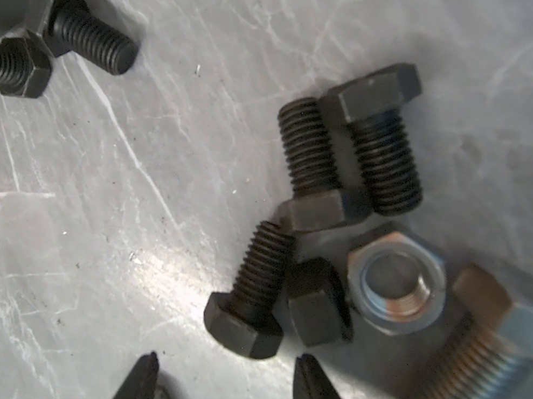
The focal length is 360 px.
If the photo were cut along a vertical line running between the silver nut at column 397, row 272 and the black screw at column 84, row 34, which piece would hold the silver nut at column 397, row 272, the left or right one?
Right
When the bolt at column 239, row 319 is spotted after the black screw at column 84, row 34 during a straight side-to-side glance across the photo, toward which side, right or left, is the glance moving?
Right
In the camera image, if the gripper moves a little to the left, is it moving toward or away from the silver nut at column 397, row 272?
Away from
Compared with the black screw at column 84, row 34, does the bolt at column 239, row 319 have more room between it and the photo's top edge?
Yes
